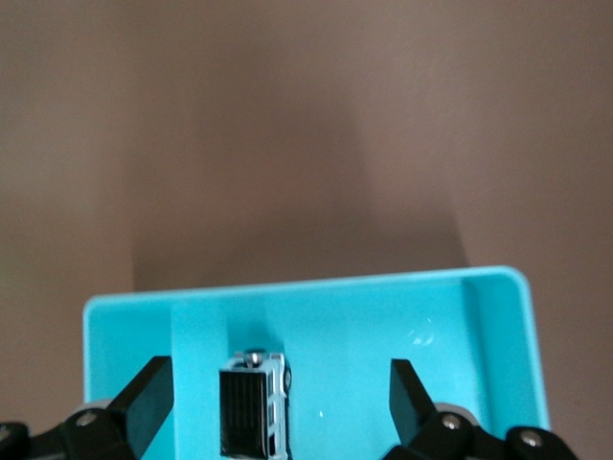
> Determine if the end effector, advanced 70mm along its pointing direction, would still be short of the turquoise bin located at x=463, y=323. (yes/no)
yes
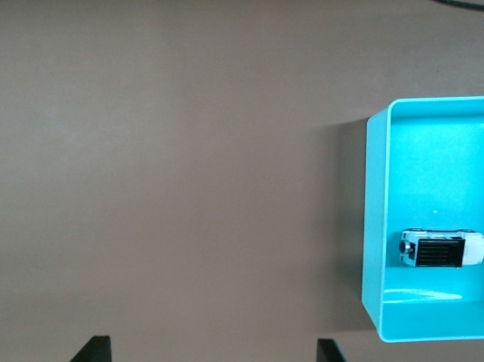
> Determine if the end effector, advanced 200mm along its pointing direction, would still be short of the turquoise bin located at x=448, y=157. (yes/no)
yes
